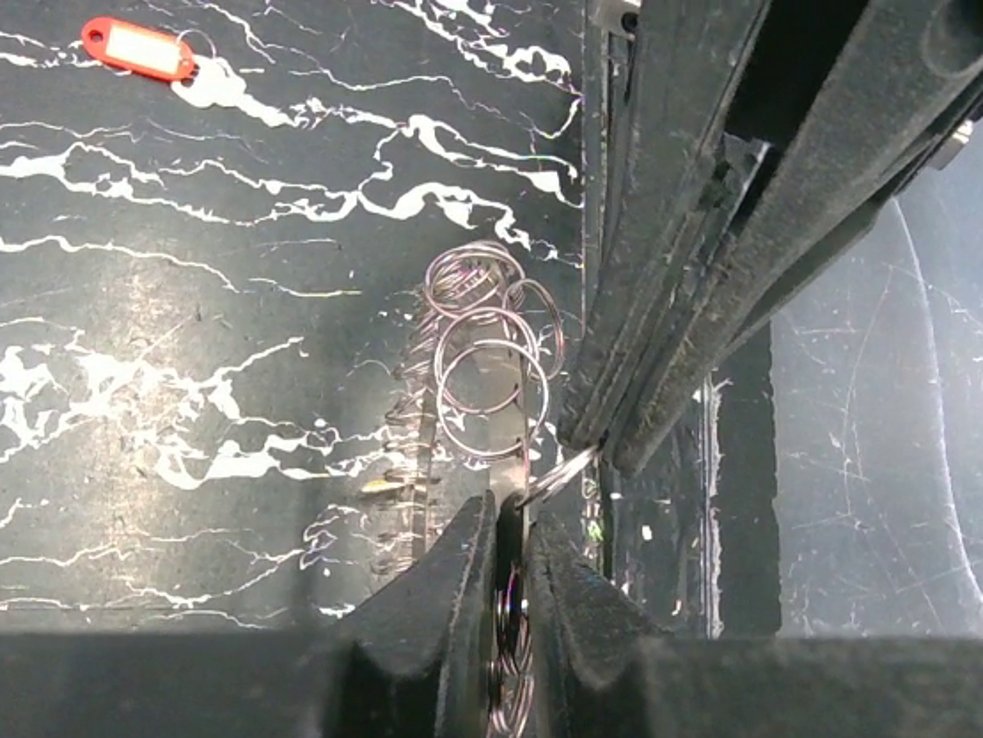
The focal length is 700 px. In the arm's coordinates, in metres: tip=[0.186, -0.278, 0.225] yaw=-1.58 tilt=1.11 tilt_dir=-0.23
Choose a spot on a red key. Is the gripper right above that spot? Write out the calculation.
Red key: at (116, 43)
Where the gripper would land: (345, 544)
Offset right in the image ≈ -0.121 m
Offset up in the image ≈ 0.233 m
Image right, in the arm's axes = (cos(yaw), sin(yaw)) = (cos(-1.58), sin(-1.58)) = (-0.009, -1.000)
Image up, in the arm's axes = (-sin(yaw), cos(yaw)) = (1.000, -0.009)
Move = offset right × image right + offset up × image up = -0.121 × (-0.009, -1.000) + 0.233 × (1.000, -0.009) = (0.234, 0.119) m
Target = tip + move = (0.186, -0.278) + (0.234, 0.119) = (0.420, -0.159) m
Length of the move = √(0.234² + 0.119²) = 0.263 m
Lined up (within 0.02 m)? 0.263 ≥ 0.02, so no
